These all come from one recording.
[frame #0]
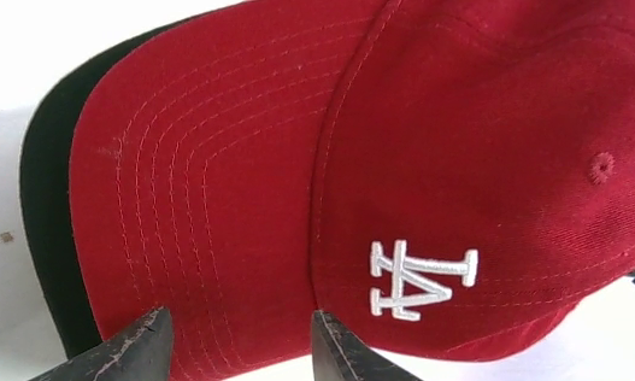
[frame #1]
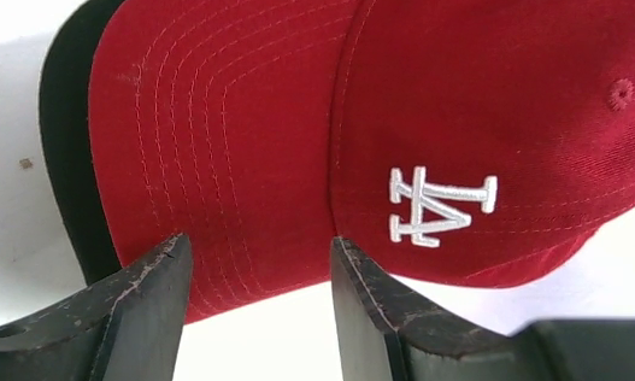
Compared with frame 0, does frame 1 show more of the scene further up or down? down
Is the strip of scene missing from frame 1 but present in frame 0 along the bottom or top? top
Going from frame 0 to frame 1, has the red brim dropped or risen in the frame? risen
